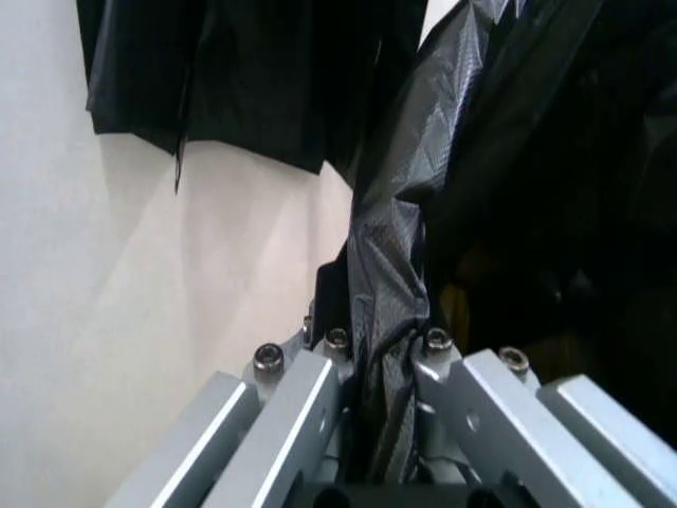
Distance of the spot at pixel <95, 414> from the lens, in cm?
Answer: 37.3 centimetres
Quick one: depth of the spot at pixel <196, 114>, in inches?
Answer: 12.0 inches
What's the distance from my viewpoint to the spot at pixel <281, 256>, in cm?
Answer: 41.4 centimetres
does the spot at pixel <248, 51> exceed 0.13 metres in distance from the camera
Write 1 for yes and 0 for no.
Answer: 1
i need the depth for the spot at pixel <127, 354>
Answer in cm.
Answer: 36.6 centimetres
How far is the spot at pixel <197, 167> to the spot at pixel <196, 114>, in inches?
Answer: 1.8 inches
